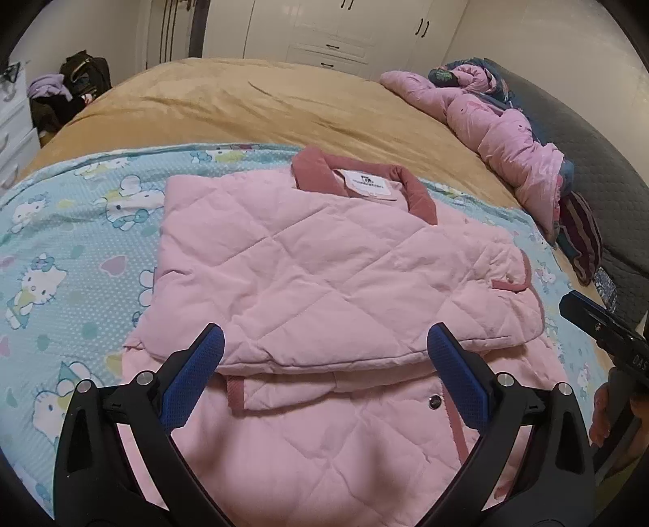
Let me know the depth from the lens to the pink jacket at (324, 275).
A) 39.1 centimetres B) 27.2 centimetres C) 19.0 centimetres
C
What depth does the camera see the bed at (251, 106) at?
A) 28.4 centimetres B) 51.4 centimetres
B
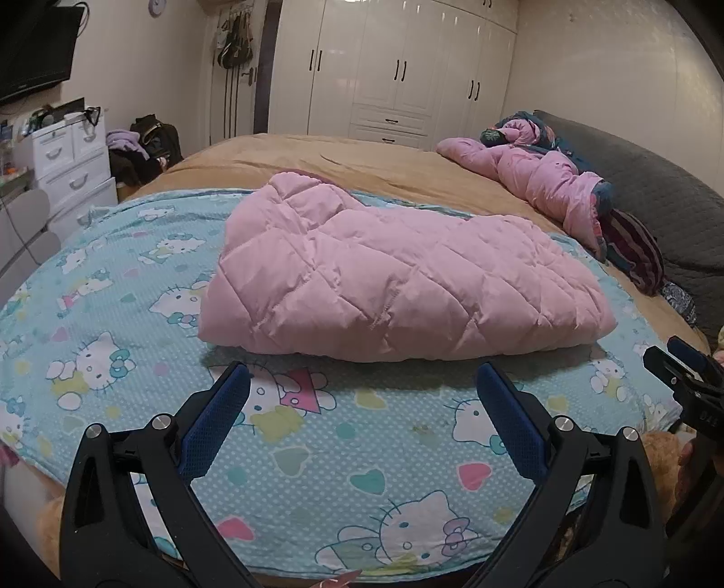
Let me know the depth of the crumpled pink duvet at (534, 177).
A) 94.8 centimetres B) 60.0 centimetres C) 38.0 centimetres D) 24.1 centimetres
A
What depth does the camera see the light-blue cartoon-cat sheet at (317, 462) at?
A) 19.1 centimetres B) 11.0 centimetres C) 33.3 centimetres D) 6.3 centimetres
A
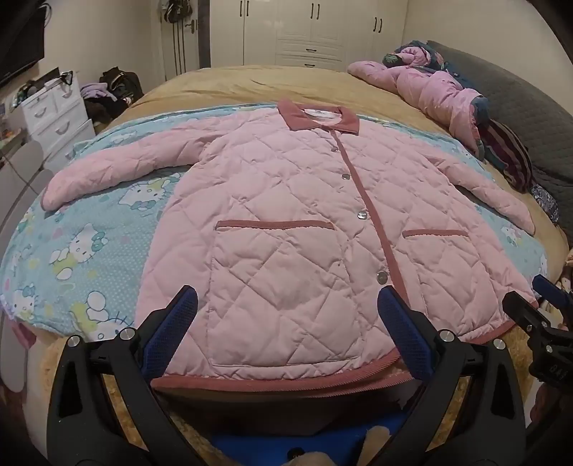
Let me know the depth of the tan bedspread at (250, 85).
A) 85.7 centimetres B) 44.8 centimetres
A
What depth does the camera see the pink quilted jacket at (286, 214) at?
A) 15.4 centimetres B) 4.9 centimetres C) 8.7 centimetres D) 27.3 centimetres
D
